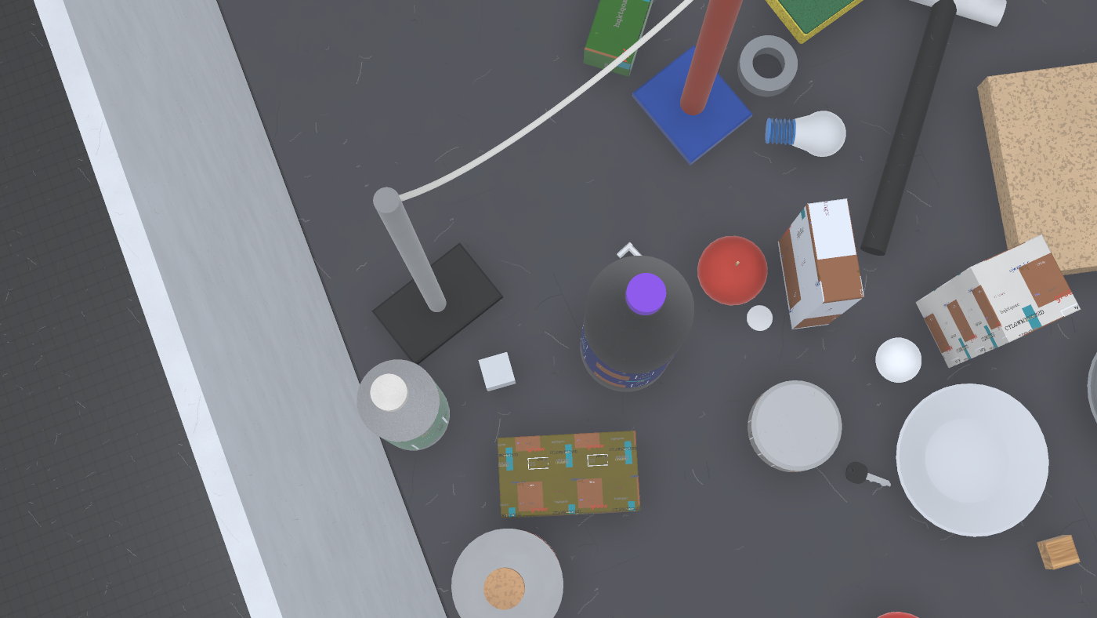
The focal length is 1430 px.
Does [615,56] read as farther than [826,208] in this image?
Yes

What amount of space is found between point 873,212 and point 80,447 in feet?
4.410

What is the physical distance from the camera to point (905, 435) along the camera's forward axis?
135.1cm

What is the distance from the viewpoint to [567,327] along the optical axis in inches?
54.65

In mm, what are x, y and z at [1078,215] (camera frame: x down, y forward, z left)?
(-90, 1368, -507)

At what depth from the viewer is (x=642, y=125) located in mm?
1420

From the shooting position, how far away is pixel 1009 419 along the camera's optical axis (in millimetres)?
1360

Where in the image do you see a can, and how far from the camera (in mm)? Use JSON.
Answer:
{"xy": [794, 426], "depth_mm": 1337}

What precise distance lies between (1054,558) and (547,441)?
48.5cm

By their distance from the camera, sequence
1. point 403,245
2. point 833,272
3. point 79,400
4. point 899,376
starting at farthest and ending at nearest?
point 79,400 > point 899,376 > point 833,272 > point 403,245

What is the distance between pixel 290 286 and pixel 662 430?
613 mm

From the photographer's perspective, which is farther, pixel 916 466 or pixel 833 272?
pixel 916 466

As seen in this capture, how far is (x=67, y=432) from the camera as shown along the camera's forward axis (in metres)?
2.194

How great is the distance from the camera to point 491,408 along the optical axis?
4.514 feet

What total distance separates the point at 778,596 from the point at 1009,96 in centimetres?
53.1

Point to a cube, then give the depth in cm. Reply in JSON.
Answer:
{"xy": [497, 372], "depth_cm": 135.3}

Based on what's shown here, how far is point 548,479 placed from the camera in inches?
50.74

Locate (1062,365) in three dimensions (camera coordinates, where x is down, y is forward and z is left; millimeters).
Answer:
(54, 1381, -497)

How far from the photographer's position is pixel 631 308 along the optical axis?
1089 millimetres
